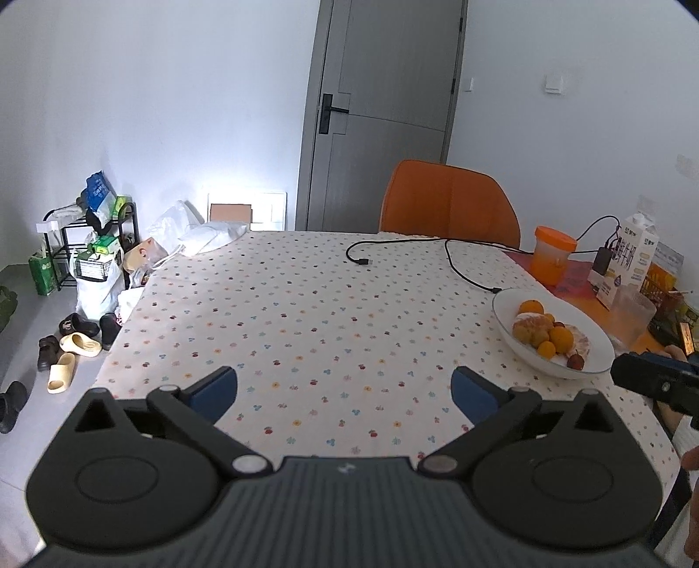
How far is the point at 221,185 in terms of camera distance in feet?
5.600

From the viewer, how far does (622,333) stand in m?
0.395

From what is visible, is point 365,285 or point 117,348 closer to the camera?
point 117,348

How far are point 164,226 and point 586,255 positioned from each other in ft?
6.336

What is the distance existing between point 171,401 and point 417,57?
2.070 m

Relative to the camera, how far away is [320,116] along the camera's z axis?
1615 mm

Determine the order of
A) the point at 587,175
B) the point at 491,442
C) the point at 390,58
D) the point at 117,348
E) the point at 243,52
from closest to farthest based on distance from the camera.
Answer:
1. the point at 491,442
2. the point at 117,348
3. the point at 587,175
4. the point at 243,52
5. the point at 390,58

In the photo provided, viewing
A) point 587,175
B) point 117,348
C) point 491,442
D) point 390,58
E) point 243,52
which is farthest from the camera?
point 390,58

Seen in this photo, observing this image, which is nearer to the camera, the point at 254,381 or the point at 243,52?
the point at 254,381

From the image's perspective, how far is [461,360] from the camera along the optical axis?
1.210ft

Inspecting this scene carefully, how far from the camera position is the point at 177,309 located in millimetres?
386

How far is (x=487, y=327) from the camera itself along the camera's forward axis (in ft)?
1.438

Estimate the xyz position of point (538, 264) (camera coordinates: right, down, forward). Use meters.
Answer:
(0.423, -0.060, 0.630)

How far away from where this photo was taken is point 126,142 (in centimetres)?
141.9

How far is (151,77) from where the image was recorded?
1.272 m

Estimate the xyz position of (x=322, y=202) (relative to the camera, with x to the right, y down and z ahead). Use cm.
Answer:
(-14.2, -52.8, 187.6)

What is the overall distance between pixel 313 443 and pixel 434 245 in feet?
1.848

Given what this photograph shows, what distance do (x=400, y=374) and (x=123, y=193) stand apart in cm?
198.6

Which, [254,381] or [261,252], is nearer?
[254,381]

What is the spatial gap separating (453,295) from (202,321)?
1.241ft

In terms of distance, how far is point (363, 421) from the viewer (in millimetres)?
279

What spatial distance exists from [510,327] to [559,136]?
1070mm

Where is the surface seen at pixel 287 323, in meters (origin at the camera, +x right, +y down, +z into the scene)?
(-0.073, 0.038, 0.396)
